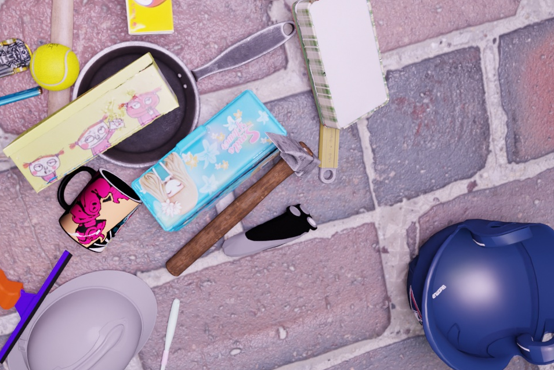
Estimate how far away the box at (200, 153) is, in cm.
82.4
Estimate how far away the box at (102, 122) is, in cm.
71.5
